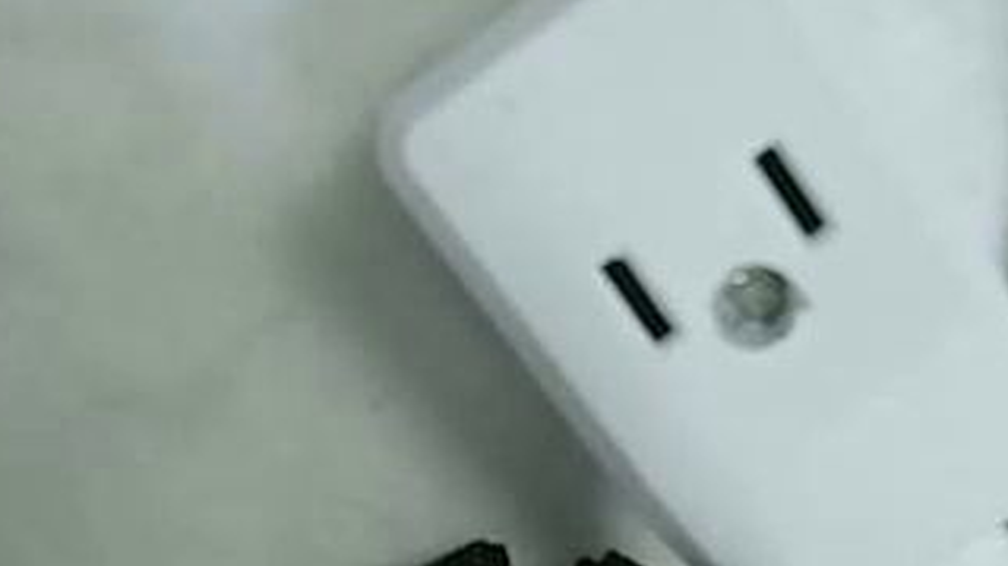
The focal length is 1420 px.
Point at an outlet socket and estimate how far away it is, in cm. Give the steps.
Position in the image: (740, 308)
Endpoints: (554, 397), (905, 166)
Apparent size = sqrt((905 - 554)^2 + (397 - 166)^2) = 420 px
Physical size ≈ 3.2 cm
Distance from the camera = focal length * physical size / apparent size = 1420 * 3.2 / 420 = 10.8 cm
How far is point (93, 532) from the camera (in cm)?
13.2
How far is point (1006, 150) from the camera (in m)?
0.122
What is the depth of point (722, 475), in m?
0.112
